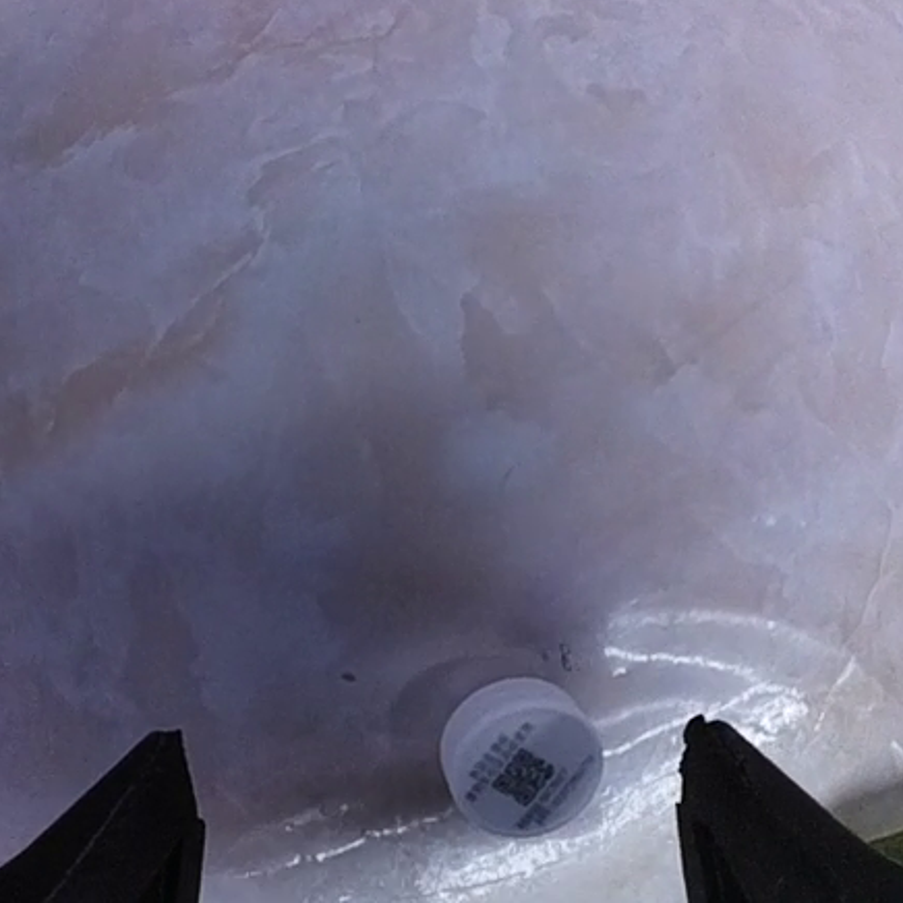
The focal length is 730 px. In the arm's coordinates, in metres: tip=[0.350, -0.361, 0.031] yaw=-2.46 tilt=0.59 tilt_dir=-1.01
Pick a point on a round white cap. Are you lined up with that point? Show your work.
Round white cap: pixel (520, 748)
Spot straight below the gripper: (426, 721)
Offset right in the image ~ 0.014 m
Offset up in the image ~ -0.002 m
Image right, in the arm's axes = (cos(yaw), sin(yaw)) = (cos(-2.46), sin(-2.46)) = (-0.777, -0.630)
Image up, in the arm's axes = (-sin(yaw), cos(yaw)) = (0.630, -0.777)
Move = offset right * image right + offset up * image up = 0.014 * (-0.777, -0.630) + (-0.002) * (0.630, -0.777) = (-0.012, -0.007) m
Target = tip + move = (0.350, -0.361) + (-0.012, -0.007) = (0.338, -0.368) m
Distance to move = sqrt((-0.012)**2 + (-0.007)**2) = 0.014 m
Lined up (within 0.02 m)? 0.014 < 0.02, so yes
